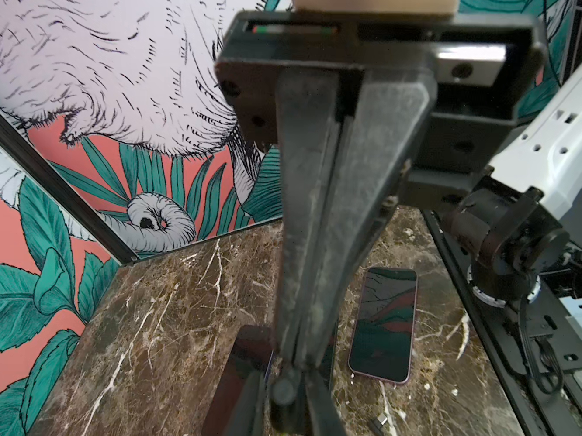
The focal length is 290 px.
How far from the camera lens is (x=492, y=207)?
0.285 metres

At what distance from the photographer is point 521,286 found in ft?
1.058

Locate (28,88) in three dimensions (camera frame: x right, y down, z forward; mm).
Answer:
(-505, -233, 550)

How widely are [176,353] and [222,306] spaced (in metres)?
0.102

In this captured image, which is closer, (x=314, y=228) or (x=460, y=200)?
(x=314, y=228)

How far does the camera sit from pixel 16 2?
0.464 meters

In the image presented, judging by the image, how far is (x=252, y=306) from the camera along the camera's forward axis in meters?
0.498

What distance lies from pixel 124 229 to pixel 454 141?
2.715 feet

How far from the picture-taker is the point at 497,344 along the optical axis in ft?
1.074

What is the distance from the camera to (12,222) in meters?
0.581

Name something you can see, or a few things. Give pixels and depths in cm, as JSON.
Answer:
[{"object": "loose plug", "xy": [379, 421], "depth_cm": 31.8}]

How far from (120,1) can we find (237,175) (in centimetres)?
33.5

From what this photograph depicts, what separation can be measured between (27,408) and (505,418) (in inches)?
29.31

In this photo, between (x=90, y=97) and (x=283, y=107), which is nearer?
(x=283, y=107)

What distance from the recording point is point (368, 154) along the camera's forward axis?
0.262 feet

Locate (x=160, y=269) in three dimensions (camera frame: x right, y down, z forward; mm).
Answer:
(-304, 112, 675)

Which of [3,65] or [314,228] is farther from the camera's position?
[3,65]

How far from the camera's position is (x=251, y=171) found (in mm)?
638
